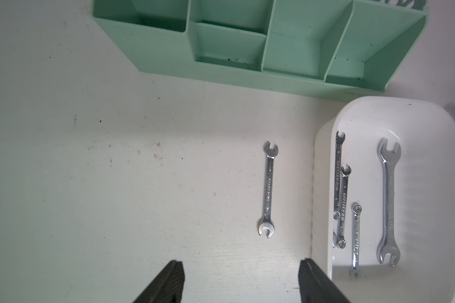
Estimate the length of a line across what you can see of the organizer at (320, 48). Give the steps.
Actual size ~ 32.8 cm
Edges: (121, 50), (409, 50)
Apparent size = 409 - 121 = 288 px
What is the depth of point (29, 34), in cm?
23.8
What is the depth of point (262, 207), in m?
0.262
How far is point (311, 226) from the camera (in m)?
0.268
